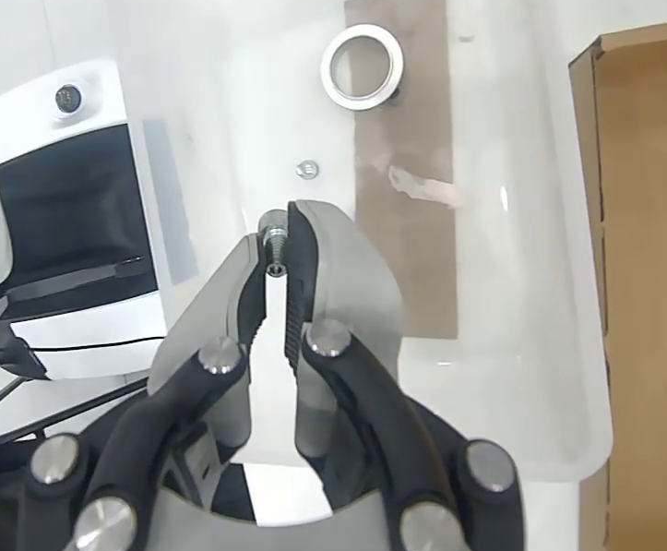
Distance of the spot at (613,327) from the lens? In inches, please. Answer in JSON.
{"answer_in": 10.7}
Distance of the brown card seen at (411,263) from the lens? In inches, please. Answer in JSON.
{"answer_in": 11.5}
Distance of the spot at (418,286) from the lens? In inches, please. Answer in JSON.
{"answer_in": 11.5}
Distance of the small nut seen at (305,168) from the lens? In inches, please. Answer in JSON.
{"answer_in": 11.4}
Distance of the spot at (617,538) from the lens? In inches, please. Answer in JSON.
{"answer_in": 11.8}
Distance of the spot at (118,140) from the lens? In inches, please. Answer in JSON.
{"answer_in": 29.0}
